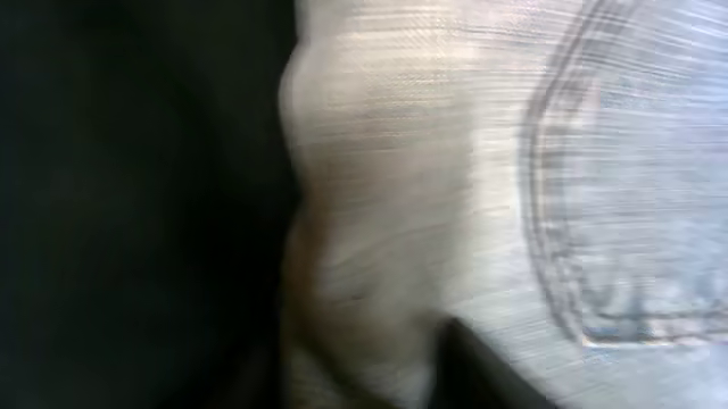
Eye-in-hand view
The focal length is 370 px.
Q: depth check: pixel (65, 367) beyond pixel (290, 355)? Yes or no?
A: No.
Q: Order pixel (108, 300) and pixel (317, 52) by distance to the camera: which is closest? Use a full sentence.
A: Between pixel (108, 300) and pixel (317, 52), the one that comes first in depth is pixel (108, 300).
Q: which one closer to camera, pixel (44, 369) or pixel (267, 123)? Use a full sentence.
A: Of pixel (267, 123) and pixel (44, 369), the one nearer the lens is pixel (44, 369).
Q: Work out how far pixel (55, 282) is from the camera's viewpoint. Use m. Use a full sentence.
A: In camera coordinates, pixel (55, 282) has a depth of 0.079 m.
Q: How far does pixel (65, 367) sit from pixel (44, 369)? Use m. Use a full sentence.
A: The distance separating pixel (44, 369) and pixel (65, 367) is roughly 0.004 m.
